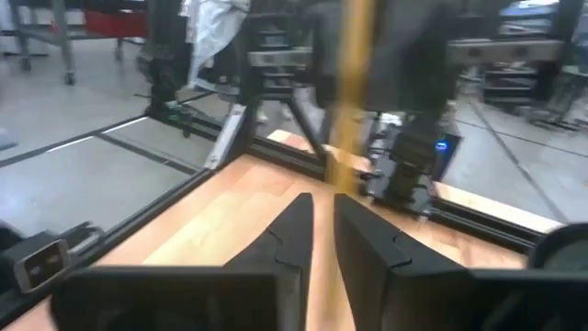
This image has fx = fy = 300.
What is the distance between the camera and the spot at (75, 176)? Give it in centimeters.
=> 196.7 centimeters
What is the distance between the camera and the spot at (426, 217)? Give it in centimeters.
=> 57.4 centimeters
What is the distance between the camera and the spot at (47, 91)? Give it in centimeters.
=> 302.3 centimeters
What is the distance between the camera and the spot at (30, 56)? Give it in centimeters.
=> 367.9 centimeters
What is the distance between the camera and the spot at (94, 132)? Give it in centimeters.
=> 248.8 centimeters
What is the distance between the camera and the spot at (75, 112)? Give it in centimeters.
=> 272.9 centimeters
